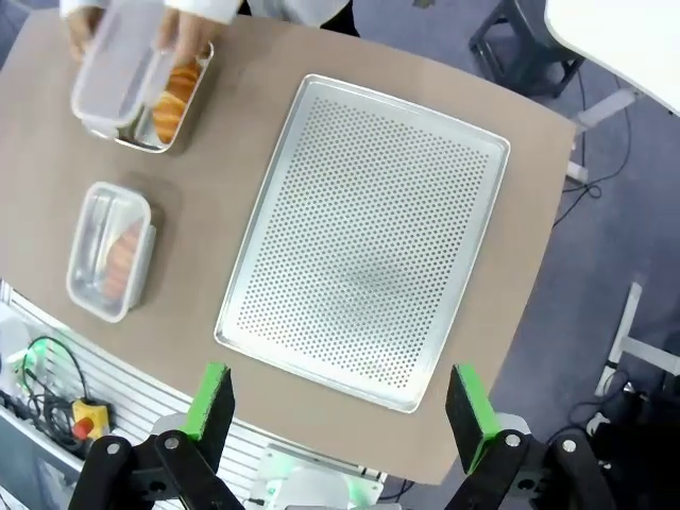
Query: From this photo, how wide is the perforated metal tray? Tell me briefly.
Result: Around 308 mm across.
Query: What's the camera's distance to the croissant seen at (168, 111)? Tell me briefly.
Result: Estimated at 491 mm.
